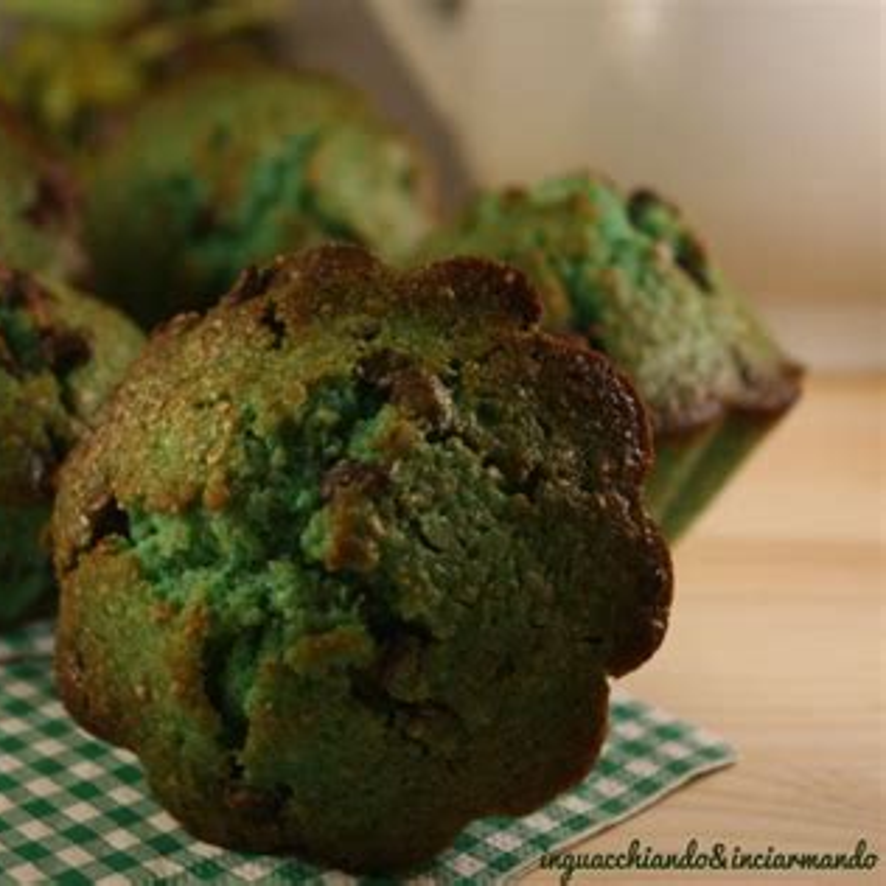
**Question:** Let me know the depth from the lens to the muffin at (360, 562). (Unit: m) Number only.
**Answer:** 0.390

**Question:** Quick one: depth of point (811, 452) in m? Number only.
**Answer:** 0.578

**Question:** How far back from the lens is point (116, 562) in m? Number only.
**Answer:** 0.410

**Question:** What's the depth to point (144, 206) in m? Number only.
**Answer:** 0.587

